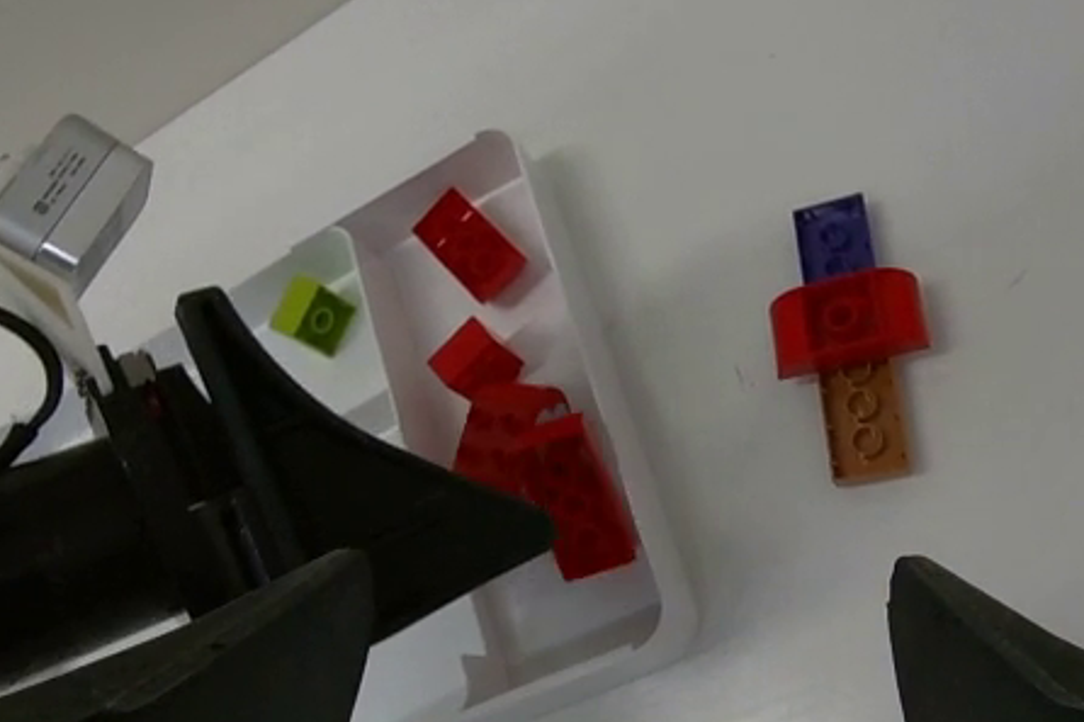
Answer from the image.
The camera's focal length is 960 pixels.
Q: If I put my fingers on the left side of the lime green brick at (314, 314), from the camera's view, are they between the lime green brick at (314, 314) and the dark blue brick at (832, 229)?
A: no
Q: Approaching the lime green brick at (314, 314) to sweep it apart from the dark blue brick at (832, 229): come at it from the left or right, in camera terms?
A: right
